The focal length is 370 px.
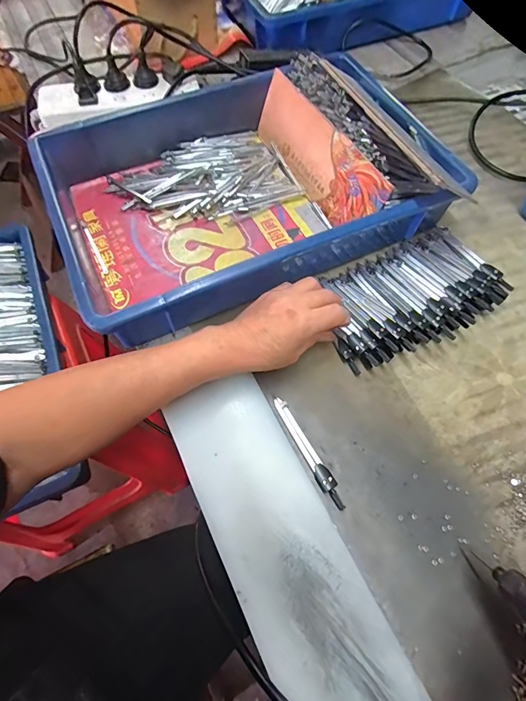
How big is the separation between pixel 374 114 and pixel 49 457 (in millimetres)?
443

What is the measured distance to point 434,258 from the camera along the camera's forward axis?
1.388 feet

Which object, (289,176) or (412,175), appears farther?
(289,176)

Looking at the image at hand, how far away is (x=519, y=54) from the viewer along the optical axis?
1.993ft

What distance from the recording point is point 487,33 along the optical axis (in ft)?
2.086

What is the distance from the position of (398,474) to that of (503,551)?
9.8cm

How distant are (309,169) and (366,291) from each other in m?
0.181

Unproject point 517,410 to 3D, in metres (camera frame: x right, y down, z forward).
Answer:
(0.250, 0.059, 0.366)

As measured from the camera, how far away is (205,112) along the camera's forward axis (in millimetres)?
490

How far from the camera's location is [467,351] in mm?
394

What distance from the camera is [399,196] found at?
1.349 feet

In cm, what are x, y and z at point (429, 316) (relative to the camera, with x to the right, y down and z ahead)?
(16.8, -3.5, 37.8)

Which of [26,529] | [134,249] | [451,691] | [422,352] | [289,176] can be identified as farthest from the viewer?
[26,529]

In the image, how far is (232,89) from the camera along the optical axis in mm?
476

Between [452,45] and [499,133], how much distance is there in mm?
223

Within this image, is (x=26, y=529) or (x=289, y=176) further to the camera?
(x=26, y=529)

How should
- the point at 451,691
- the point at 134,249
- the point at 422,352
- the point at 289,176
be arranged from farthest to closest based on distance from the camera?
the point at 289,176 > the point at 134,249 > the point at 422,352 > the point at 451,691

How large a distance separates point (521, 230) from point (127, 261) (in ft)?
1.582

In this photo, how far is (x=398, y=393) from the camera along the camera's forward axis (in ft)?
1.226

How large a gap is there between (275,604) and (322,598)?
3.6 centimetres

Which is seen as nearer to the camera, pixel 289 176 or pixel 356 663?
pixel 356 663

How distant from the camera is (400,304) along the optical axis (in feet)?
1.284

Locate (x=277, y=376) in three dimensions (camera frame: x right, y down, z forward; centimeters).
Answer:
(1.4, 2.6, 37.2)
